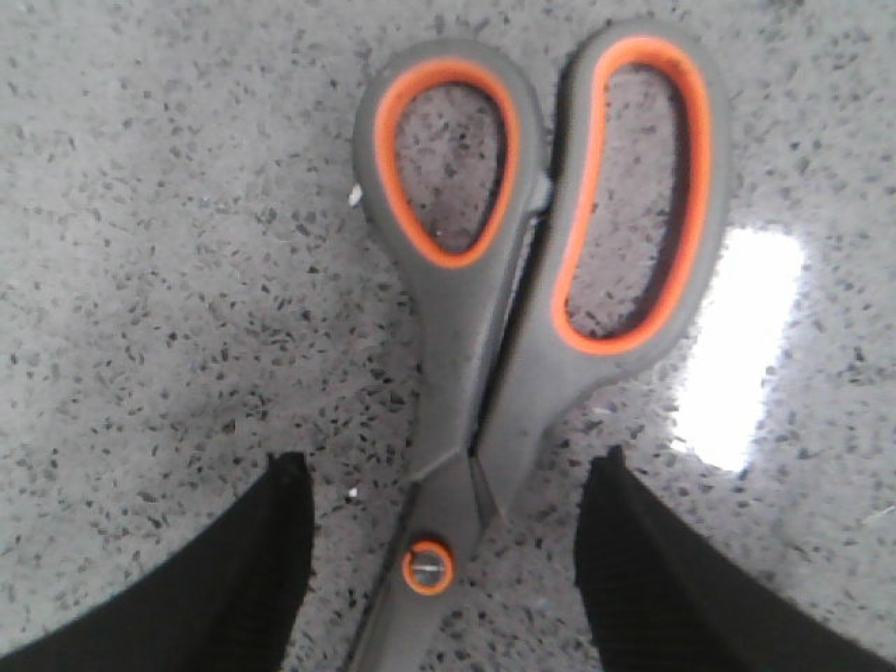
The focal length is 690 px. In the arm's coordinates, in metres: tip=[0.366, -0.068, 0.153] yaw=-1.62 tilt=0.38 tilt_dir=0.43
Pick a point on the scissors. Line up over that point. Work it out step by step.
Scissors: at (508, 363)
Where the gripper would land: (466, 465)
Gap right in the image ≈ 0.008 m
Gap up in the image ≈ 0.021 m
Image right, in the arm's axes = (cos(yaw), sin(yaw)) = (cos(-1.62), sin(-1.62)) = (-0.049, -0.999)
Image up, in the arm's axes = (-sin(yaw), cos(yaw)) = (0.999, -0.049)
Move = gap right × image right + gap up × image up = 0.008 × (-0.049, -0.999) + 0.021 × (0.999, -0.049) = (0.021, -0.009) m
New position = tip + move = (0.366, -0.068) + (0.021, -0.009) = (0.387, -0.077) m
Distance to move = √(0.021² + (-0.009)²) = 0.023 m
Already lined up (within 0.02 m)? 0.023 ≥ 0.02, so no
